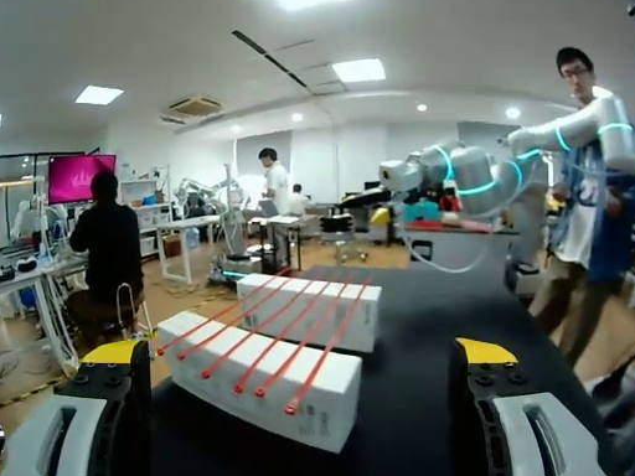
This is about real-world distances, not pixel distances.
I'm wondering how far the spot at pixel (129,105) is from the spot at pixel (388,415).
Roughly 4.483 m in a straight line.

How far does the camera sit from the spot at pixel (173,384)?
Roughly 0.326 m.

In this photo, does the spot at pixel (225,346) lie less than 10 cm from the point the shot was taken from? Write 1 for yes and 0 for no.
0

